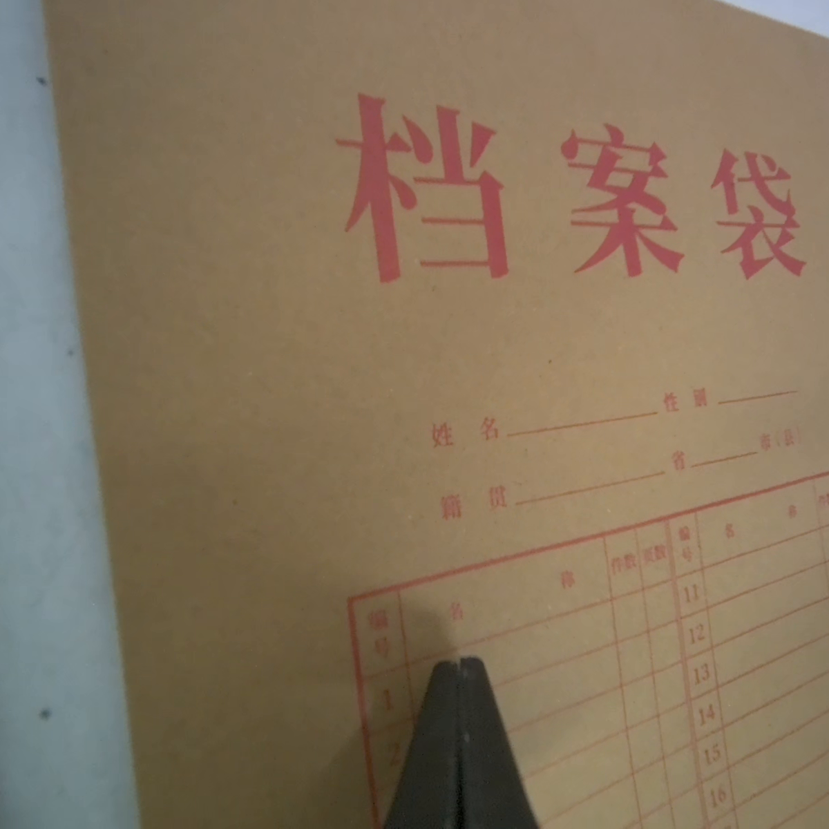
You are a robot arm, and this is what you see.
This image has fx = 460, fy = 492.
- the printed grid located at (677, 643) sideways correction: right 6.0cm
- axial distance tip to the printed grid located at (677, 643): 1.9cm
